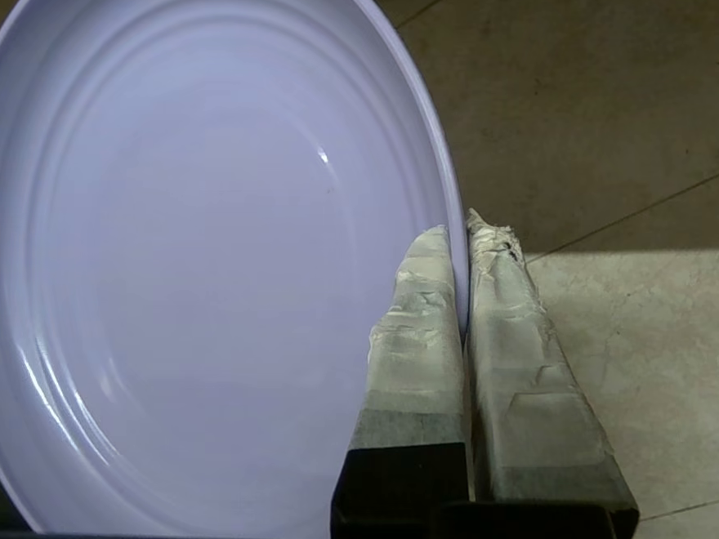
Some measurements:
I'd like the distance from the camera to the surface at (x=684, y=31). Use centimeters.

53.1 cm.

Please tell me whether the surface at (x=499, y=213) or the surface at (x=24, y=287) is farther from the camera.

The surface at (x=499, y=213).

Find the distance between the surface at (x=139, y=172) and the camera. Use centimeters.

19.6 cm.

